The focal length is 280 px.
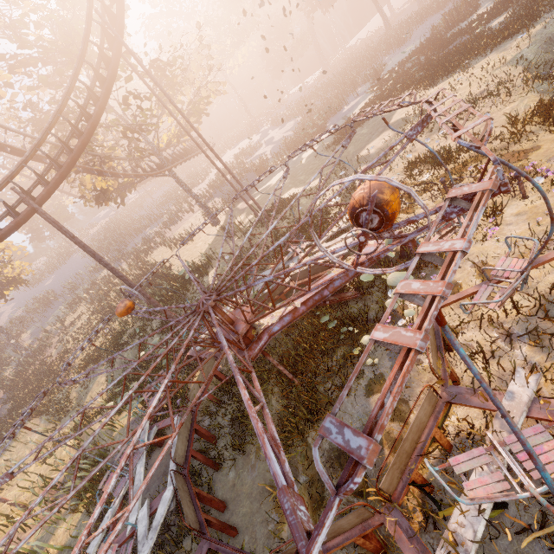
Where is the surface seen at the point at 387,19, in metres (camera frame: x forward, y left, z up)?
(43.84, -17.47, 40.76)

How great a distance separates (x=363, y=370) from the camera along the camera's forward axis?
5.89 m

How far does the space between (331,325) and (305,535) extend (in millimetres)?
5625

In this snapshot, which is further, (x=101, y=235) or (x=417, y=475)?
(x=101, y=235)

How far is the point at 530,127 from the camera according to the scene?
8.27m

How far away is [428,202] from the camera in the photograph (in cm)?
905

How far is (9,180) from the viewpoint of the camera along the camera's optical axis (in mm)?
10586

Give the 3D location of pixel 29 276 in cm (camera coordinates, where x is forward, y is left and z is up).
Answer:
(5294, 4723, 8)

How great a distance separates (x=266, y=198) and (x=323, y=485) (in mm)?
21115

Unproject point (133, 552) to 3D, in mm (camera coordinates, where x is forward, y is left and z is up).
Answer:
(6703, 3467, -6672)

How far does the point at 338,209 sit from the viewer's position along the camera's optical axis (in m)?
12.1

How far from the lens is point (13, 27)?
54.2 feet

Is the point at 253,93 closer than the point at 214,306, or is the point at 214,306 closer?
the point at 214,306

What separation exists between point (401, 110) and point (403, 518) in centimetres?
1926

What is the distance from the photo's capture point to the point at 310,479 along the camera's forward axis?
16.9 feet

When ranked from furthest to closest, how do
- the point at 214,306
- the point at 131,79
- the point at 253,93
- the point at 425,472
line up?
the point at 253,93, the point at 131,79, the point at 214,306, the point at 425,472

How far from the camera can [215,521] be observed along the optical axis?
559 centimetres

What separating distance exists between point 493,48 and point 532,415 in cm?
1718

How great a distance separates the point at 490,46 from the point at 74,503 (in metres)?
25.5

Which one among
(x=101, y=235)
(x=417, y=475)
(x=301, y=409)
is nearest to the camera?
(x=417, y=475)

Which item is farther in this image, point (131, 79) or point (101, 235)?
point (101, 235)

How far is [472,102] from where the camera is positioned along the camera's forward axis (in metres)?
11.1

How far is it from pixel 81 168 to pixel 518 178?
935 inches
